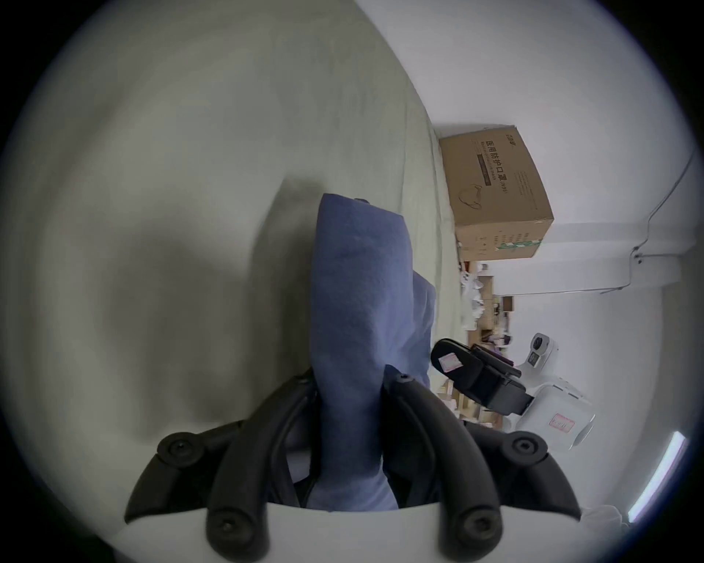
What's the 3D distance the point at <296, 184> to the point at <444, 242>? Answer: Roughly 0.519 m.
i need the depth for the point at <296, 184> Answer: It's roughly 0.108 m from the lens.
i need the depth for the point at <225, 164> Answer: That's 0.072 m.
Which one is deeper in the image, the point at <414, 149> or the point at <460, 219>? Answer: The farther one is the point at <460, 219>.
